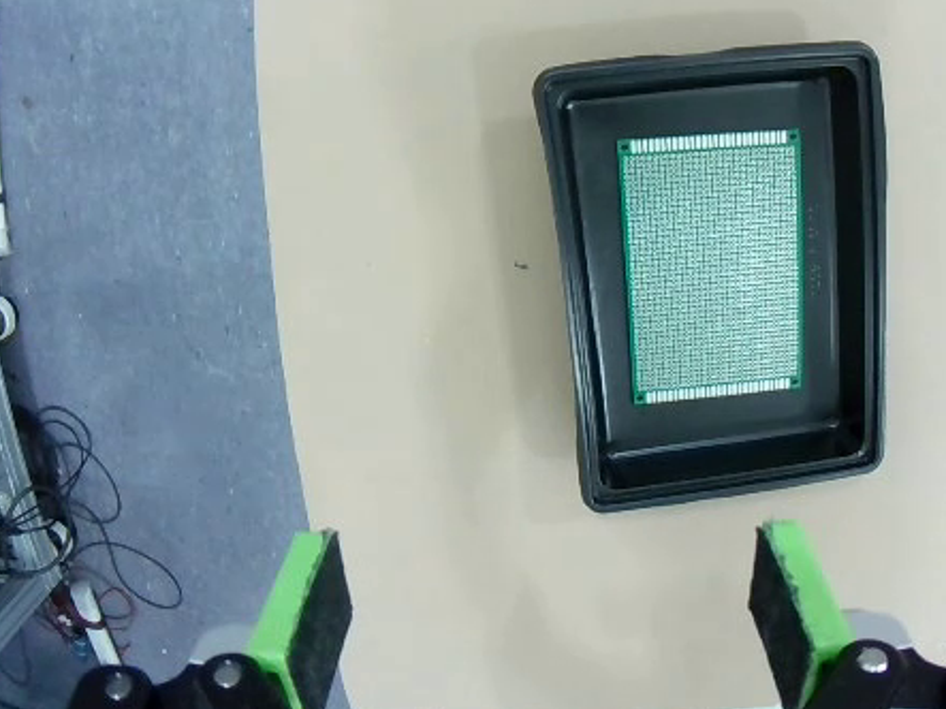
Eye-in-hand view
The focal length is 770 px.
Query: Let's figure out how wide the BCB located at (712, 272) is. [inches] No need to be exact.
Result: 3 in
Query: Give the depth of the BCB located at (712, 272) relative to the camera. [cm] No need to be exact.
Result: 33 cm
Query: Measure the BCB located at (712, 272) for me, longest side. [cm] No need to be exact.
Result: 12 cm
